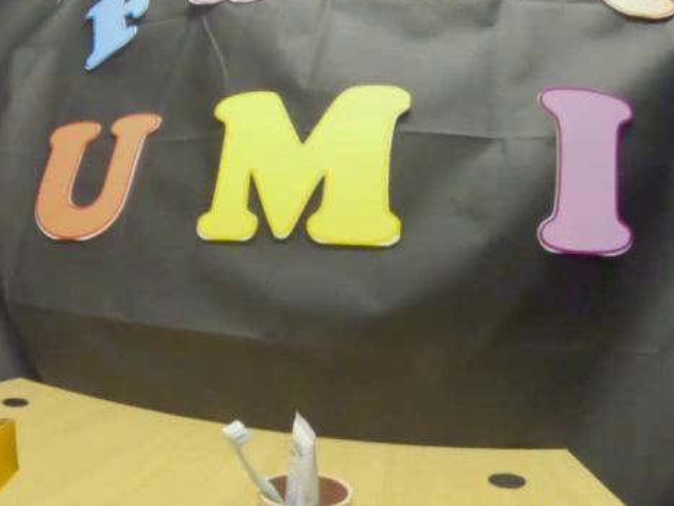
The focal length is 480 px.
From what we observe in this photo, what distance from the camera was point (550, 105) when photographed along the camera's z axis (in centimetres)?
62.3

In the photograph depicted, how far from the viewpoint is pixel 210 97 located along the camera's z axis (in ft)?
2.70

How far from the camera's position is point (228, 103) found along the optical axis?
81.5 centimetres

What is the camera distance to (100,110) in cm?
85.4

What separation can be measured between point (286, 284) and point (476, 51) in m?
0.56

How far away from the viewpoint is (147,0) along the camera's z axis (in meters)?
0.90

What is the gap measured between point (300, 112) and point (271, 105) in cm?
5.6

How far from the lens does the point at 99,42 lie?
875mm

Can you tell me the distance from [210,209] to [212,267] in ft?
0.37

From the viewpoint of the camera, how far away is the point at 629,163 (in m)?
0.57

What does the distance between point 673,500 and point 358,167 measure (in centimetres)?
80.2

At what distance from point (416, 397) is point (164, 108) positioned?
761 mm

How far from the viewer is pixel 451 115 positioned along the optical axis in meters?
0.71

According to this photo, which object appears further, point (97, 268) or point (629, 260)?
point (97, 268)

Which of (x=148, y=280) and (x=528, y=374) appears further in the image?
(x=148, y=280)

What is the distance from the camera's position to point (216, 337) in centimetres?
76.9

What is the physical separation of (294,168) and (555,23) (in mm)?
542

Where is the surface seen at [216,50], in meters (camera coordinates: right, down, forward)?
(-0.254, -0.465, 0.839)

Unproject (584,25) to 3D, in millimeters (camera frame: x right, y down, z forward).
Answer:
(400, -467, 635)

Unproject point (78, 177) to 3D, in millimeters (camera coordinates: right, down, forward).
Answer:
(-514, -181, 813)

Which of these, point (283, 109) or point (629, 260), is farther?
point (283, 109)
